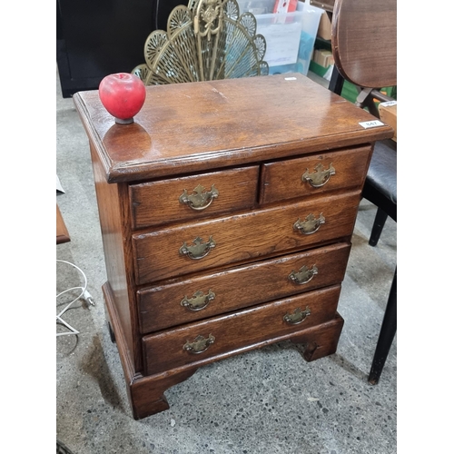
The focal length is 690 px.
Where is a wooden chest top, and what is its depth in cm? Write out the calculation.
Pixel: (223, 125)
Edge pixels: (90, 136), (387, 125)
Size in the image = √((387 − 90)² + (136 − 125)²) = 297 px
True size ≈ 50.1 cm
Distance = focal length × true size / size in the image = 690 × 50.1 / 297 = 116.4 cm
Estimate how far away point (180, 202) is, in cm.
110.4
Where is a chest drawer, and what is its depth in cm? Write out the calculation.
Pixel: (241, 236)
Edge pixels: (134, 261), (356, 211)
Size in the image = √((356 − 134)² + (261 − 211)²) = 228 px
True size ≈ 39.7 cm
Distance = focal length × true size / size in the image = 690 × 39.7 / 228 = 120.1 cm
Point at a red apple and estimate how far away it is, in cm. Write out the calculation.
Pixel: (122, 95)
Edge pixels: (115, 74), (131, 122)
Size in the image = √((131 − 115)² + (122 − 74)²) = 51 px
True size ≈ 8.0 cm
Distance = focal length × true size / size in the image = 690 × 8.0 / 51 = 108.2 cm
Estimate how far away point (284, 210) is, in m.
1.21
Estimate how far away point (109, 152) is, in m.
1.06
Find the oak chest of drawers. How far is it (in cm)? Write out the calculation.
Pixel: (223, 222)
Edge pixels: (133, 415), (297, 74)
Size in the image = √((297 − 133)² + (415 − 74)²) = 378 px
True size ≈ 66.4 cm
Distance = focal length × true size / size in the image = 690 × 66.4 / 378 = 121.2 cm
